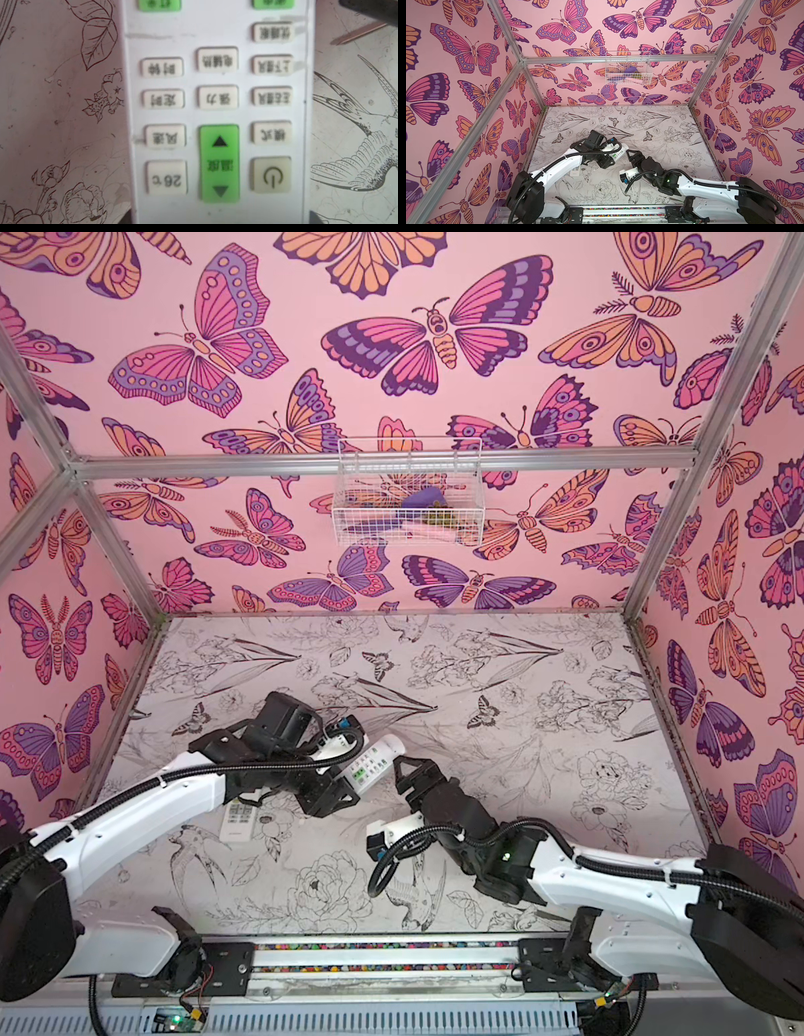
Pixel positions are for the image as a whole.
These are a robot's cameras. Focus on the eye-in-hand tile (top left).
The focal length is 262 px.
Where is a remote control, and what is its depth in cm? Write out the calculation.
Location: (213, 51)
Edges: (125, 81), (311, 81)
Apparent span = 311 - 125 = 186 px
Actual span ≈ 5.2 cm
Distance = focal length × actual span / apparent span = 262 × 5.2 / 186 = 7.3 cm
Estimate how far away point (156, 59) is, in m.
0.072
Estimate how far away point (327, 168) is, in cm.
22.5
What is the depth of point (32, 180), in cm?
18.1
